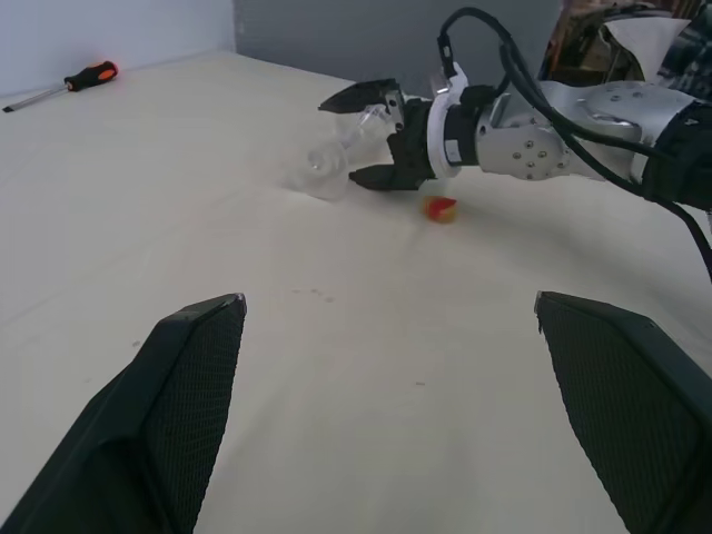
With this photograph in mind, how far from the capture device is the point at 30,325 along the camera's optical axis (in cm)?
25.7

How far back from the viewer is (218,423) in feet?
0.275

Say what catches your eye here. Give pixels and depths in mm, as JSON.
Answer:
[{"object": "small red-and-yellow cap", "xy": [442, 209], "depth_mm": 381}]

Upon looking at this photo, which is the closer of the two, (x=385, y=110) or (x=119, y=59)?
(x=385, y=110)

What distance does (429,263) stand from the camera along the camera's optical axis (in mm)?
339

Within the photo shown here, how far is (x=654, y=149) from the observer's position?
0.262m

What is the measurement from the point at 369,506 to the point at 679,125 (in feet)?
0.911

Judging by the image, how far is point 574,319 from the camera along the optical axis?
0.285ft

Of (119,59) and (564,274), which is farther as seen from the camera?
(119,59)

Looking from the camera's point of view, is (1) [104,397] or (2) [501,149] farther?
(2) [501,149]

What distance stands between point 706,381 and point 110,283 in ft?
1.029

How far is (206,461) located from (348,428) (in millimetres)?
153

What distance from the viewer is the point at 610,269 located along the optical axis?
349mm

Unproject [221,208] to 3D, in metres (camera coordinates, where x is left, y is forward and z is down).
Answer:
(0.115, 0.373, -0.053)

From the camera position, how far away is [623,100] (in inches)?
11.04

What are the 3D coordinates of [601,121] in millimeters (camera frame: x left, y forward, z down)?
(-159, 278, -97)

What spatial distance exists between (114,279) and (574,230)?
0.377 meters

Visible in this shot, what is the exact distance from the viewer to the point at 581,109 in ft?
0.947
